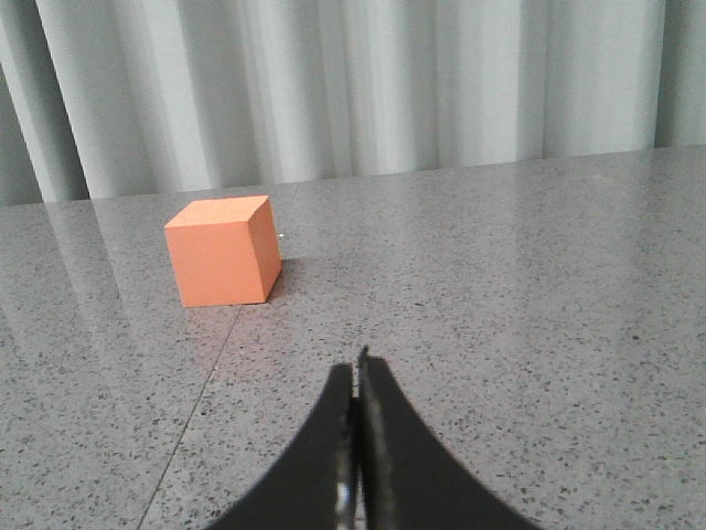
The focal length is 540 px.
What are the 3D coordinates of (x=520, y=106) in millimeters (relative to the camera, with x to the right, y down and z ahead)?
(206, -176, 660)

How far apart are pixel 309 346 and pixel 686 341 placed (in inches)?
8.12

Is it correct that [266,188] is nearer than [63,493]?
No

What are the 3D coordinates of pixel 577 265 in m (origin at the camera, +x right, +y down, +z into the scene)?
(0.163, 0.009, 0.390)

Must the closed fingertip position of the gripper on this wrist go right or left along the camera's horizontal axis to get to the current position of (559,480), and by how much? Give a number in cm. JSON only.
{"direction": "right", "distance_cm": 8.0}

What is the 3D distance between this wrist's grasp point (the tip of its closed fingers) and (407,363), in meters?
0.186

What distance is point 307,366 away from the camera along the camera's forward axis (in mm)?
305

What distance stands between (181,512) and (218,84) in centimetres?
55.7

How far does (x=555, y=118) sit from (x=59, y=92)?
634 millimetres

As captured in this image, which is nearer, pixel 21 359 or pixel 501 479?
pixel 501 479

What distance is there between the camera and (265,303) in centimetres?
38.5

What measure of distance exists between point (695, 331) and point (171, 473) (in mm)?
279

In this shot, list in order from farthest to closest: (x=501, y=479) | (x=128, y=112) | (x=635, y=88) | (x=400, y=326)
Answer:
(x=128, y=112) → (x=635, y=88) → (x=400, y=326) → (x=501, y=479)

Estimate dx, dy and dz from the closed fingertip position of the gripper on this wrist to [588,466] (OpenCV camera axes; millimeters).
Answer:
(93, 54, 104)

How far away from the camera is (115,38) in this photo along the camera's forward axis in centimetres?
67.1

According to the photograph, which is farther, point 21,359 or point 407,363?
point 21,359

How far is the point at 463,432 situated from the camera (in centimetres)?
24.5

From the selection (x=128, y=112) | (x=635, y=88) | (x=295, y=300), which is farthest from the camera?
(x=128, y=112)

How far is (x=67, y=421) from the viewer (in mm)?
281

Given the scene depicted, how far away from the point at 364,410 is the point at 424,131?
63.1 centimetres

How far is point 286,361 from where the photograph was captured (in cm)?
31.2

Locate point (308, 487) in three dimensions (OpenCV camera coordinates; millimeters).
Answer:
(-5, 30, 70)

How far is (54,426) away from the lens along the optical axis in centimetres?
27.8

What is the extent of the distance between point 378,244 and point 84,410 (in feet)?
0.851

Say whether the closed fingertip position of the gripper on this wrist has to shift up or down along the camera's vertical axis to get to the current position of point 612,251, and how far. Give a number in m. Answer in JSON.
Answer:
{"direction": "up", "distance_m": 0.033}

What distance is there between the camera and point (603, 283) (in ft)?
1.187

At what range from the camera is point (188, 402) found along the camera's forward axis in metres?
0.285
